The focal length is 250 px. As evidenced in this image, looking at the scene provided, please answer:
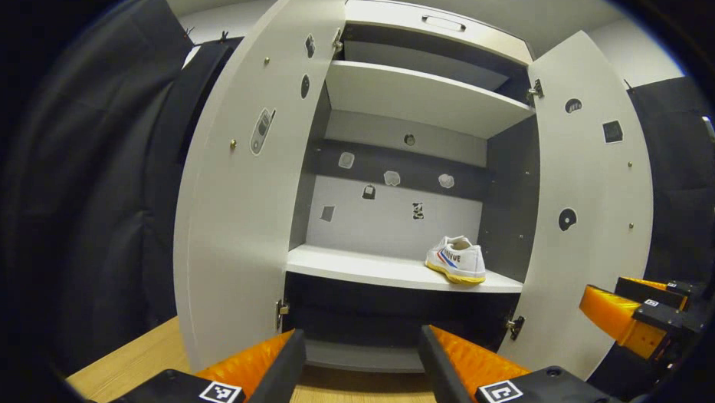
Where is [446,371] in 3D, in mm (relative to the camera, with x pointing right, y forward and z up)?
(41, 81, -88)

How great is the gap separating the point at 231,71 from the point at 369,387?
24.90 inches

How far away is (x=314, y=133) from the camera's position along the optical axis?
0.539m

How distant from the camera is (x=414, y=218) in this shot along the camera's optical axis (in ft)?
2.163

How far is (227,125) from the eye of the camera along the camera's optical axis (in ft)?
0.544

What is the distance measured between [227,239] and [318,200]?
0.477 metres

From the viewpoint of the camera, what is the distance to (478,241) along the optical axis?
2.133 feet

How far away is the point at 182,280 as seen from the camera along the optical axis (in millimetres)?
130

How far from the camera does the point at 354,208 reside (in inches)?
26.15

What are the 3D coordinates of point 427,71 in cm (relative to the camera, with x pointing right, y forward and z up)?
(20.2, 61.6, 44.5)

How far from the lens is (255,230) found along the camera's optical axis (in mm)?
253

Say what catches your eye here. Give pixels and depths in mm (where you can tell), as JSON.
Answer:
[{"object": "shelved shoe", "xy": [457, 259], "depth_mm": 389}, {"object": "shoe cabinet", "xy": [410, 94], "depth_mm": 517}, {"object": "wood floor", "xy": [134, 366]}]

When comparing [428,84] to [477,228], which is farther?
[477,228]

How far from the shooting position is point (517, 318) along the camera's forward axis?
1.194ft

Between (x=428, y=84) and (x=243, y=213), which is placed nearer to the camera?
(x=243, y=213)

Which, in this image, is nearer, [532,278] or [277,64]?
[277,64]

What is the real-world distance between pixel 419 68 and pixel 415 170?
354 mm

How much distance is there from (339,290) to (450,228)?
1.197 feet
